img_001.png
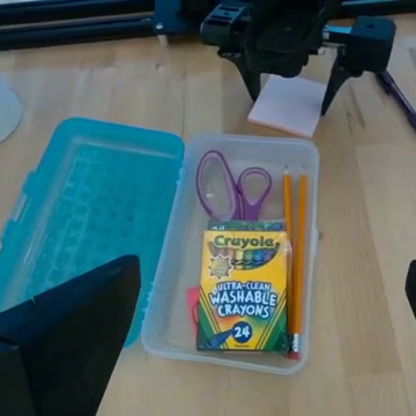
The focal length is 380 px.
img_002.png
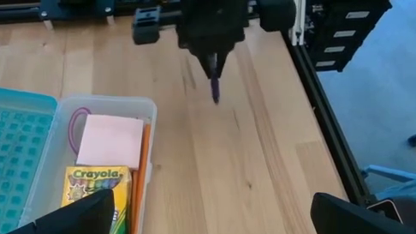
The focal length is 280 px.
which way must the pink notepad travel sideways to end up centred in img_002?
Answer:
Right.
